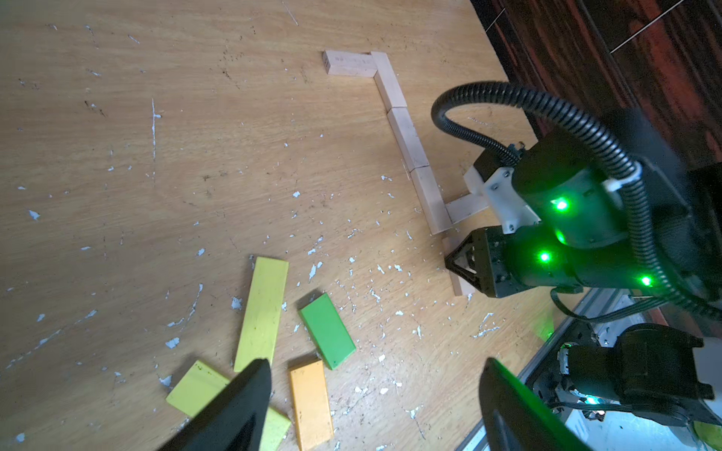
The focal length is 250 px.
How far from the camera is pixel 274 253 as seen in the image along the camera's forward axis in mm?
252

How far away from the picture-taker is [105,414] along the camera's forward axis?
0.572 feet

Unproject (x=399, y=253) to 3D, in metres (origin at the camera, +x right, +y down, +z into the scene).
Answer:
(0.038, 0.031, 0.319)

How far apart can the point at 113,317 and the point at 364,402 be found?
8.73 inches

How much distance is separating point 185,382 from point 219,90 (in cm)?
26.0

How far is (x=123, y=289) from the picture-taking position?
0.195m

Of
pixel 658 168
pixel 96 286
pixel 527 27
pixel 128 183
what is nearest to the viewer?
pixel 658 168

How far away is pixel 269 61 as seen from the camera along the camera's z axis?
1.010 ft

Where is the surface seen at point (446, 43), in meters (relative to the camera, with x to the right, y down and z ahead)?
(0.154, -0.346, 0.506)

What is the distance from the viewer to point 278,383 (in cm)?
22.4

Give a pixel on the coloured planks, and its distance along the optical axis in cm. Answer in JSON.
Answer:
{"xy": [261, 312], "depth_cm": 22.1}

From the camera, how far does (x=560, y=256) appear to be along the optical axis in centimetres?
19.9

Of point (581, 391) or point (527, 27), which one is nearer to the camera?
point (581, 391)

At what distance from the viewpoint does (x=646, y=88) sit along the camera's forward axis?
1.508 ft

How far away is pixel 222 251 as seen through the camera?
0.232 m

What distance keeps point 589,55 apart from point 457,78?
27.7 centimetres

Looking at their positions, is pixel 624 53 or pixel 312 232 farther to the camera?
pixel 624 53

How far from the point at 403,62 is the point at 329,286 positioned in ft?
1.206
